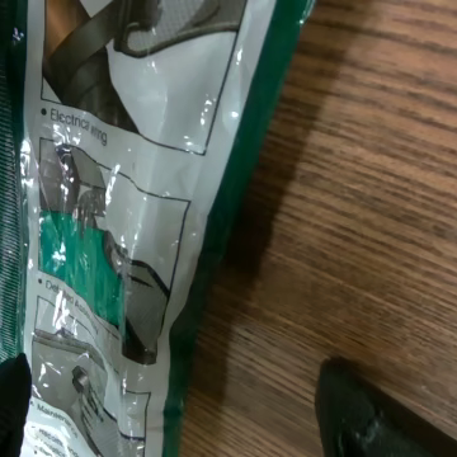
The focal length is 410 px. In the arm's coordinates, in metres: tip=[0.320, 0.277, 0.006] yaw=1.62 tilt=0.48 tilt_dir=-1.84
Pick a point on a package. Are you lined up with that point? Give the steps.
Package: pixel (71, 151)
Spot straight below the gripper: (173, 377)
Offset right in the image ≈ -0.026 m
Offset up in the image ≈ 0.051 m
Image right, in the arm's axes = (cos(yaw), sin(yaw)) = (cos(1.62), sin(1.62)) = (-0.049, 0.999)
Image up, in the arm's axes = (-sin(yaw), cos(yaw)) = (-0.999, -0.049)
Move = offset right × image right + offset up × image up = -0.026 × (-0.049, 0.999) + 0.051 × (-0.999, -0.049) = (-0.050, -0.028) m
New position = tip + move = (0.320, 0.277) + (-0.050, -0.028) = (0.270, 0.249) m
Distance to move = √((-0.050)² + (-0.028)²) = 0.057 m
Lined up (within 0.02 m)? 0.057 ≥ 0.02, so no
